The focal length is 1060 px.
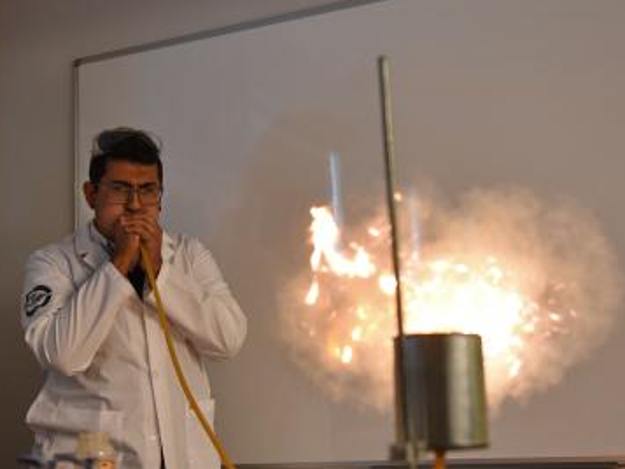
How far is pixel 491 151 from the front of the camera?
272 cm

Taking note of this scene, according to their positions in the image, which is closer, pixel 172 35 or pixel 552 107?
pixel 552 107

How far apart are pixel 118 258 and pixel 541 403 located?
1.08m

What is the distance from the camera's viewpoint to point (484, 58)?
2.77m

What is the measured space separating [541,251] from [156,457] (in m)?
1.05

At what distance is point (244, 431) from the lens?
9.58ft

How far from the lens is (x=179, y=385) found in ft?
8.23

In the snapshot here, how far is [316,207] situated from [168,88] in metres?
0.64

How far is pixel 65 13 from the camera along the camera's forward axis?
3.42 m

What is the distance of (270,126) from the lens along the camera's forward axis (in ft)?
9.85

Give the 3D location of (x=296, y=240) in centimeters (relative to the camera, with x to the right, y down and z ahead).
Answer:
(-4, 2, 291)

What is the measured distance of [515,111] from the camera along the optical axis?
2.71m

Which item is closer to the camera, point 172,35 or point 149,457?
point 149,457

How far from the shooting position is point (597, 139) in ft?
8.60

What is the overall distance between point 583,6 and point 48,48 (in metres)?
1.72

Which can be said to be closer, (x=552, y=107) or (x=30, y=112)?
(x=552, y=107)

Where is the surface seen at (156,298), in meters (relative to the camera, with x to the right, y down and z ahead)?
(-0.35, 0.14, 2.38)

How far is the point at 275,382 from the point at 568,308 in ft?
2.69

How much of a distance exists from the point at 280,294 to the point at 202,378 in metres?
0.40

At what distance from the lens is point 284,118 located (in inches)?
118

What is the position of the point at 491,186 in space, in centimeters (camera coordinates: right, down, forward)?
(45, -12, 270)
